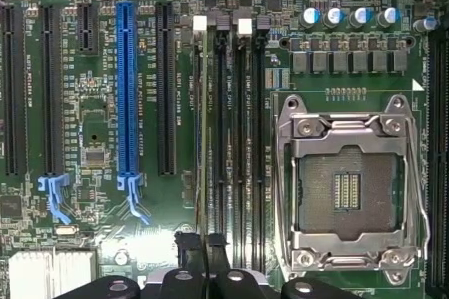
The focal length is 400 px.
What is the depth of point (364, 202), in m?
0.209
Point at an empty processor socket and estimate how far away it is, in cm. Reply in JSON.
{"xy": [350, 189], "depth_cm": 20.9}
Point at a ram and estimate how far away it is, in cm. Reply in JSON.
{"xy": [200, 130], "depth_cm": 21.0}
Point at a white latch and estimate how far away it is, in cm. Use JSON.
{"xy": [200, 22], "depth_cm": 19.2}
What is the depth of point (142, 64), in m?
0.212
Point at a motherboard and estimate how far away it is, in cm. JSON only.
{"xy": [96, 140], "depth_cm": 21.4}
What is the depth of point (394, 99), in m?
0.209
